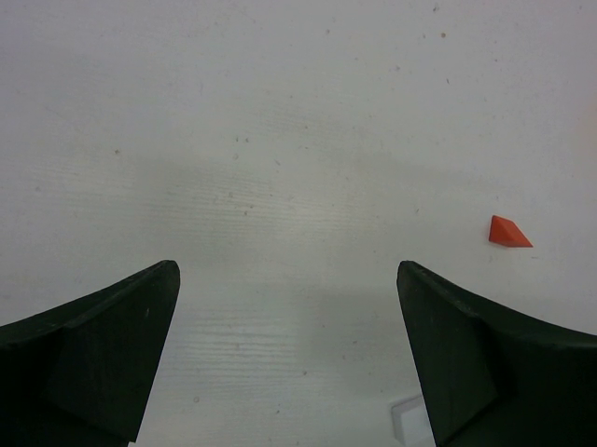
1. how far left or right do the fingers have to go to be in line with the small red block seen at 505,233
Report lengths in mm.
right 212
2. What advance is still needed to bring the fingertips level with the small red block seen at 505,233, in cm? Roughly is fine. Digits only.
16
